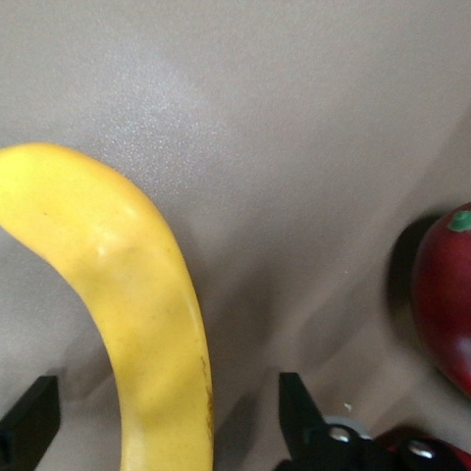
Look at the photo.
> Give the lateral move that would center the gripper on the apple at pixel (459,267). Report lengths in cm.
Probably 9.6 centimeters to the right.
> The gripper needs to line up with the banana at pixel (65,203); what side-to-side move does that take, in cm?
Roughly 3.0 centimeters to the left for the banana at pixel (65,203).
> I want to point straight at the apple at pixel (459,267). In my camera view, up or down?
Direction: up.
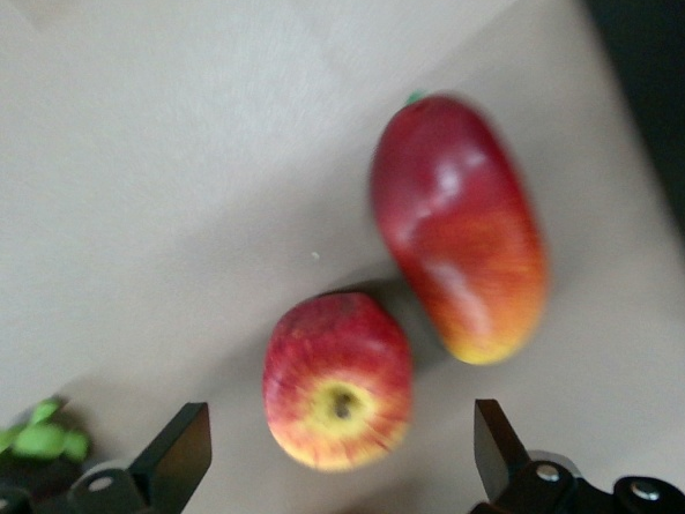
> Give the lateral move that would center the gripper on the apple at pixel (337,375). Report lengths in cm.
Probably 0.3 centimeters to the left.
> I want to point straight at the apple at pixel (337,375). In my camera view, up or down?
Direction: up.
